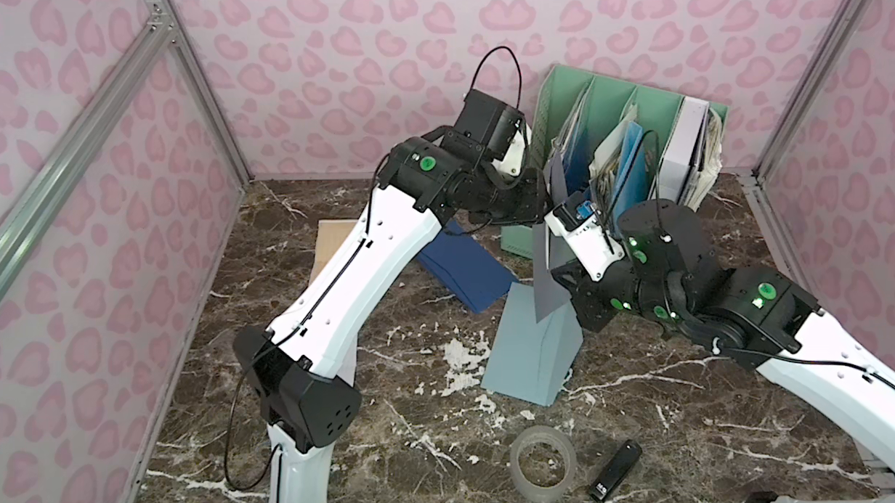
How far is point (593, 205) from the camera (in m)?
0.563
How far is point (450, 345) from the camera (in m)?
0.969
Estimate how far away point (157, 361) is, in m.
0.960
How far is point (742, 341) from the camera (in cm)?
45.3
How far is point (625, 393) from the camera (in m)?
0.910
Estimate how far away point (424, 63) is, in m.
1.065
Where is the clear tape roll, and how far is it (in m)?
(543, 459), 0.845 m
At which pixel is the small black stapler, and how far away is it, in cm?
(617, 467), 80.9 cm
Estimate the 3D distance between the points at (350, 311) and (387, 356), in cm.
49.6
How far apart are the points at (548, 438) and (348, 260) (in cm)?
50.9
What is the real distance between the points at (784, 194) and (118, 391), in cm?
134.9
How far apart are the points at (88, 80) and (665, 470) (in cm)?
104.5
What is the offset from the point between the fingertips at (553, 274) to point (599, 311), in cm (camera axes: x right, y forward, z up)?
3.8, -9.1, -3.1
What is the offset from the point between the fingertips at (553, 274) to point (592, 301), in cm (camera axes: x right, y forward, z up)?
2.8, -9.8, -2.0
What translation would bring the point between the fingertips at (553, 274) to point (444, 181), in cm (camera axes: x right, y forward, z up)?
-12.9, -18.7, 10.5
